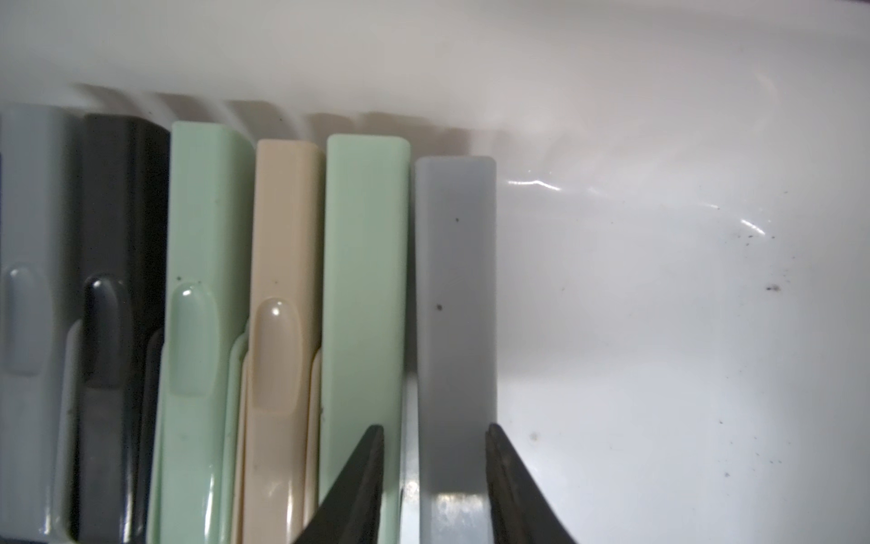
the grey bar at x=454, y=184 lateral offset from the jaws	right by 0.7cm
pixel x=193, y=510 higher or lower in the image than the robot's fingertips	lower
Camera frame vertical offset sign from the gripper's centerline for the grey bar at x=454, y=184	up
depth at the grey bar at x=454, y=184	9.6cm
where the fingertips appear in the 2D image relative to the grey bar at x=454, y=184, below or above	below
